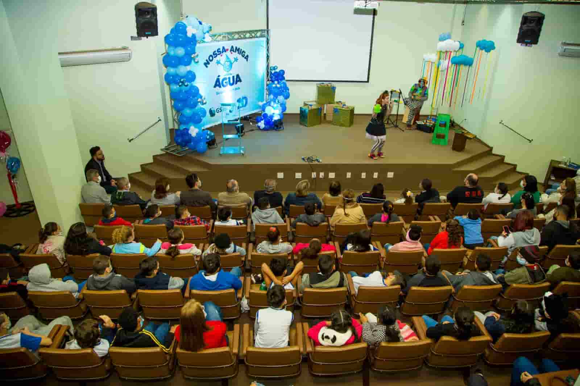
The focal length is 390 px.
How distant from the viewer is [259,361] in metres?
3.26

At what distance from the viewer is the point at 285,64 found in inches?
424

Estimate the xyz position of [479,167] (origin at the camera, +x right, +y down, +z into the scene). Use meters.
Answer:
(4.07, -0.54, 8.36)

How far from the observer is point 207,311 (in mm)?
3625

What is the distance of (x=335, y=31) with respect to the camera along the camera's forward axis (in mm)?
10586

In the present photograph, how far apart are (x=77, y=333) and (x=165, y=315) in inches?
35.4

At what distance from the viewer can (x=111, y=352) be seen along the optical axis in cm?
317

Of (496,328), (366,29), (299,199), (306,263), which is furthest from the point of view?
(366,29)

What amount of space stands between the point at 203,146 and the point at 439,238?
17.1ft

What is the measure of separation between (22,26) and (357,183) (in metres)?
6.12

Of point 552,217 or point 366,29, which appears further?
point 366,29

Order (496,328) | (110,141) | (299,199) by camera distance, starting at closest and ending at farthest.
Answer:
1. (496,328)
2. (299,199)
3. (110,141)

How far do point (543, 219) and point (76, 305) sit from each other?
6.00 m

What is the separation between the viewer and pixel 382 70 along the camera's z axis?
36.1 feet

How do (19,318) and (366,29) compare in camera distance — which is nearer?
(19,318)

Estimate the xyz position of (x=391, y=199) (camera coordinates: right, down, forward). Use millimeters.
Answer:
(2047, 128, 7824)

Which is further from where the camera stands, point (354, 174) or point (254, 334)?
point (354, 174)

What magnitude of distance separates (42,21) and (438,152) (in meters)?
7.63

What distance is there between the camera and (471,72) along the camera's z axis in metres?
9.76

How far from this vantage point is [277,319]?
340 cm

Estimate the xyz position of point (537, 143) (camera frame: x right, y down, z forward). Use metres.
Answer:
(5.38, -1.07, 8.43)

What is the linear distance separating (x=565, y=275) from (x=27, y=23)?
729 cm

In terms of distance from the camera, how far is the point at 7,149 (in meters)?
7.05
